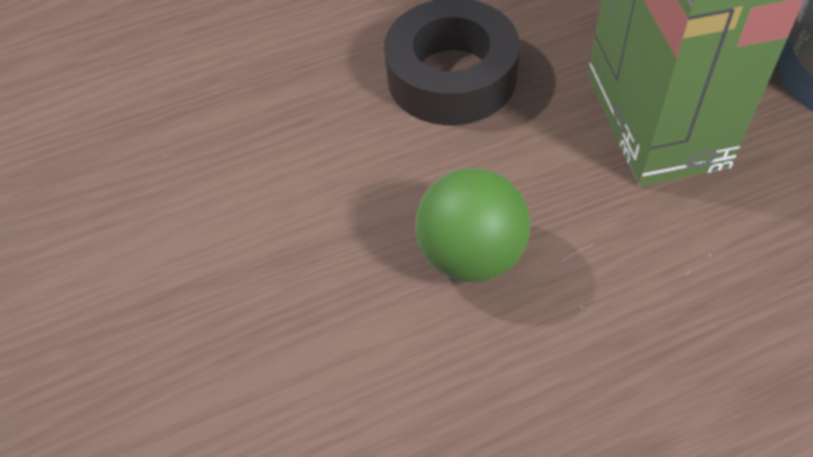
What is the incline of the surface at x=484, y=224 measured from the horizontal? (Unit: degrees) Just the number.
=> 35
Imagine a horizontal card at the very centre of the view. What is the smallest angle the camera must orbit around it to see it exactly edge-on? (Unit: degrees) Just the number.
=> 56
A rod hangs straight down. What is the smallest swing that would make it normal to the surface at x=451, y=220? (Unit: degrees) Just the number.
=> 36
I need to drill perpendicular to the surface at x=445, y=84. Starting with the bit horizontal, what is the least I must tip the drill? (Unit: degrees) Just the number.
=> 90
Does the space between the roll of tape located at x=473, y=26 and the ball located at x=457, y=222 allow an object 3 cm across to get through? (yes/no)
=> yes
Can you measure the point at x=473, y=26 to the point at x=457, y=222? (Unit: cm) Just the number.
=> 12
